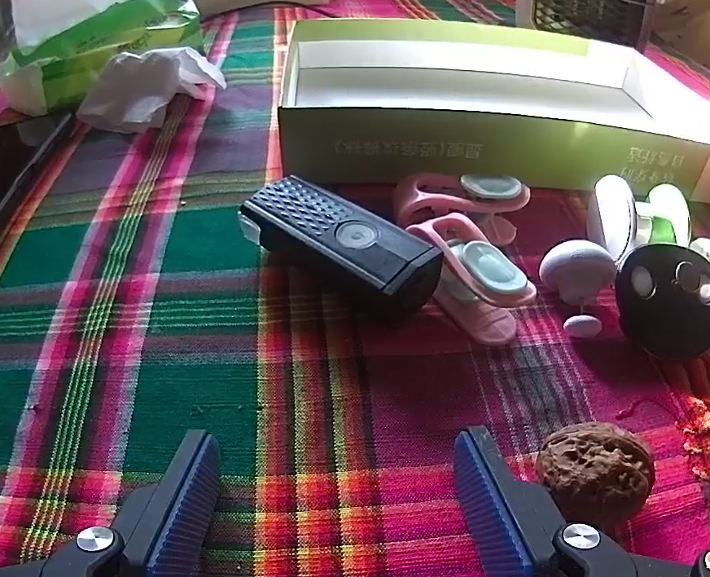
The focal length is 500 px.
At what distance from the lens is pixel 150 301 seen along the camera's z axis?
0.16 m

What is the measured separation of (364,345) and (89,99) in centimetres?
22.7

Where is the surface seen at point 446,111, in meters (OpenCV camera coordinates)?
(0.035, -0.067, 0.180)

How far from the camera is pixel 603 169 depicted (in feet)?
0.65

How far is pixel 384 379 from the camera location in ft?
0.46

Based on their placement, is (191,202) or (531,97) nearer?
(191,202)

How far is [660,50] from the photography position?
1.502 ft

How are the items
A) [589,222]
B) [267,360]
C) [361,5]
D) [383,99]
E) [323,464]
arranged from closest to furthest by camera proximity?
1. [323,464]
2. [267,360]
3. [589,222]
4. [383,99]
5. [361,5]

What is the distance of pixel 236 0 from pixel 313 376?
1.470 feet

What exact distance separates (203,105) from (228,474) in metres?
0.22

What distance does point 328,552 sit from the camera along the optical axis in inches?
4.07

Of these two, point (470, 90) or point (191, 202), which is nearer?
point (191, 202)

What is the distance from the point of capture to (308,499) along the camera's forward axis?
0.11 meters

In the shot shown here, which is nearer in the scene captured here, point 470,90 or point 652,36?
point 470,90

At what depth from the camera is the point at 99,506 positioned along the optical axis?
108 mm

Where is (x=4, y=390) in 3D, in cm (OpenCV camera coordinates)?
(-11.2, 3.2, 13.0)

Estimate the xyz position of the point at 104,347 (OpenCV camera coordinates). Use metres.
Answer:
(-0.079, 0.018, 0.144)

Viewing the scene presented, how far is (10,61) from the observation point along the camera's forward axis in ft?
0.81

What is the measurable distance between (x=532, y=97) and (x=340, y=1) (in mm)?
293

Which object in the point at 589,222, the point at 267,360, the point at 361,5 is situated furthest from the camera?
the point at 361,5

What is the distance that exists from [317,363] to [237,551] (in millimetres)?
58

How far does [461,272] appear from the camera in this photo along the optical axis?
0.14 metres
